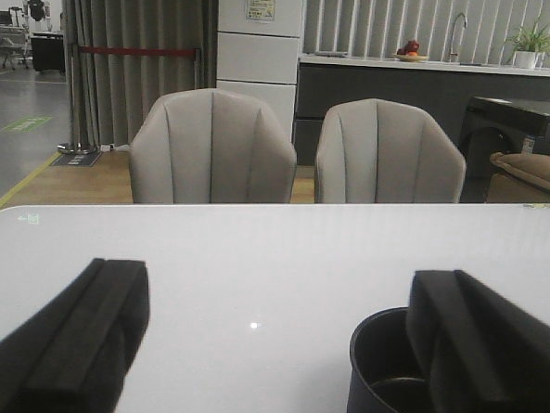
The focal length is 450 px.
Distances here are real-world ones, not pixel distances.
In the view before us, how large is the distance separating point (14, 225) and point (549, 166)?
5.675ft

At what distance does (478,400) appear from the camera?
0.076m

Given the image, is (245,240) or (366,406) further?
(245,240)

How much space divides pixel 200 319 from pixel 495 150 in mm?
1985

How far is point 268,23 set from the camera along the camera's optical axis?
309.9cm

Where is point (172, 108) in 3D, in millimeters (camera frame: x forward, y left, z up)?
(1350, 306, 293)

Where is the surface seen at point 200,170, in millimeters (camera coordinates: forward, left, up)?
(1410, 230, 112)

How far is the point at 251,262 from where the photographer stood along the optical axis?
2.396 feet

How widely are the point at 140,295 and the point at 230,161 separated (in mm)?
1318

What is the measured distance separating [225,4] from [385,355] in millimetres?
3027

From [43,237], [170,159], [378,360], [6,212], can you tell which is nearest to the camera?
[378,360]

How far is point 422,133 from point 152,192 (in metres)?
0.852

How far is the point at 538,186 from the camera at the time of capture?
5.522 feet

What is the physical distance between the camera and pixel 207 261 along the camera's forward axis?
2.378 feet

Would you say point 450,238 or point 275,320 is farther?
point 450,238

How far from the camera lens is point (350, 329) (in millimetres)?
581

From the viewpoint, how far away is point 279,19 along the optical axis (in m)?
3.089

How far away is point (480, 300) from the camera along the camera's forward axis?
9.2 centimetres

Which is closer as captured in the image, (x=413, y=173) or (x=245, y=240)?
(x=245, y=240)

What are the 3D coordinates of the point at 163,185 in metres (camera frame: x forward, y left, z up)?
(1.341, 0.327, 0.063)

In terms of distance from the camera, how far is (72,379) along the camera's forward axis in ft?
0.247

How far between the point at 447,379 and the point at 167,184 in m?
1.315

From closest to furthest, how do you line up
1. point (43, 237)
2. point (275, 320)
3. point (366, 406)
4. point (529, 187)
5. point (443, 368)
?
point (443, 368) → point (366, 406) → point (275, 320) → point (43, 237) → point (529, 187)
